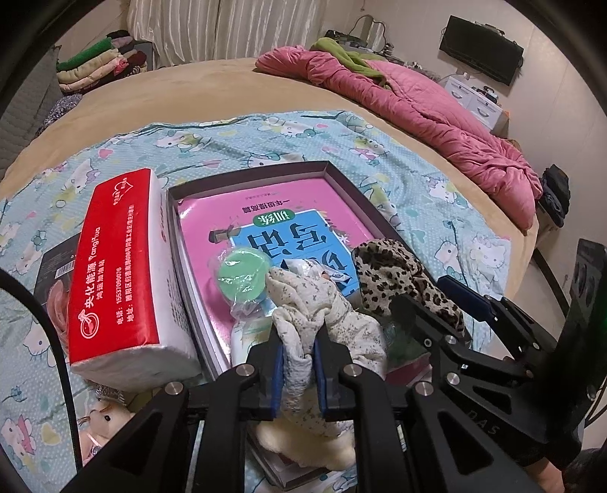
The point at [376, 91] or the point at [299, 384], which one's closer?
the point at [299, 384]
Is the separation between the point at [280, 449] and the camera under 80mm? True or false?
false
For the log: distance between the point at [421, 99] and the point at [328, 353]?
around 937mm
What's farther from the viewpoint: the point at [128, 129] or the point at [328, 353]?
the point at [128, 129]
The point at [294, 432] and the point at [421, 99]: which one is nearer to the camera?
the point at [294, 432]
